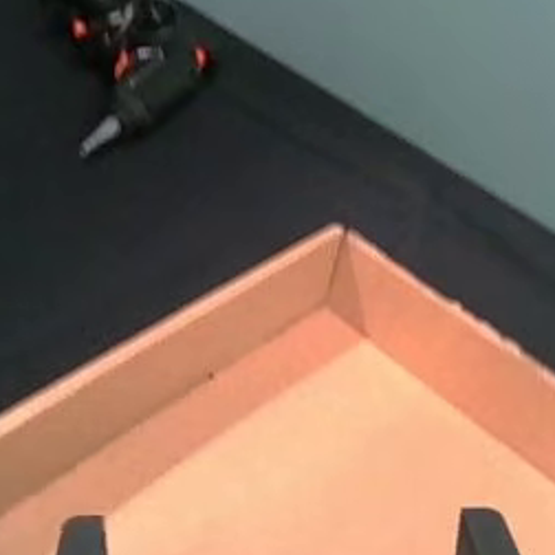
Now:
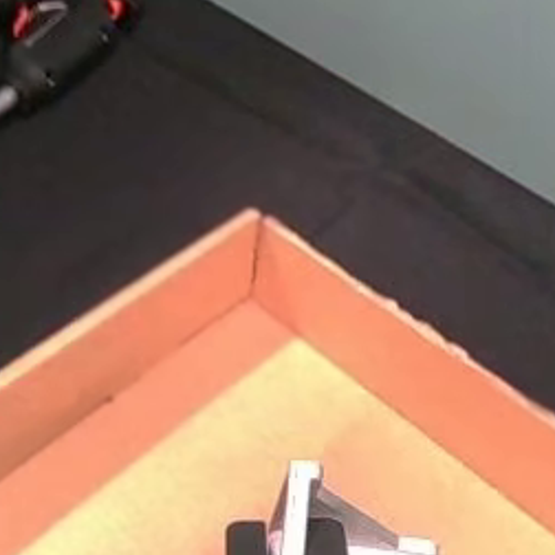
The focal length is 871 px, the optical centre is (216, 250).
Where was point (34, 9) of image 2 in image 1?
[132, 54]
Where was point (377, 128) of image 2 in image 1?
[427, 174]
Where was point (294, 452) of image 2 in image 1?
[364, 429]
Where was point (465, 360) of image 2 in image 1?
[518, 355]
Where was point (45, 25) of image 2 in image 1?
[145, 68]
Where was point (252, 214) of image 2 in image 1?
[336, 229]
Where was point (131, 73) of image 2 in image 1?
[213, 115]
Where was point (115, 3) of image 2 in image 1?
[200, 54]
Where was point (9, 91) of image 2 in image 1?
[114, 121]
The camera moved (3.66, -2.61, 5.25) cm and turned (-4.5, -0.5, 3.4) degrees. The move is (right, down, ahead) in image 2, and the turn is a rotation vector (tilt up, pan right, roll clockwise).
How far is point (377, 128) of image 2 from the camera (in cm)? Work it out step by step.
Match in image 1: (427, 174)
Lens distortion: small
Without the rotation = (427, 174) rotated by (4.5, 0.5, -3.4) degrees = (430, 91)
Shift in x = 430 - 377 = 53 px
Pixels from centre = 430 - 216 = 214 px
Depth = (focal length × move right - pixels from centre × move ahead) / shift = (871 × 3.66 - 214 × 5.25) / 53 = (3187.86 - 1123.5) / 53 = 2064.36 / 53 = 39.0 cm
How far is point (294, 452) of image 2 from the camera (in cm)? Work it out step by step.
Match in image 1: (364, 429)
Lens distortion: small
Without the rotation = (364, 429) rotated by (4.5, 0.5, -3.4) degrees = (378, 350)
Shift in y = 350 - 452 = -102 px
Pixels from centre = 350 - 250 = 100 px
Depth = (focal length × move down - pixels from centre × move ahead) / shift = (871 × (-2.61) - 100 × 5.25) / (-102) = (-2273.31 - 525) / (-102) = -2798.31 / (-102) = 27.4 cm
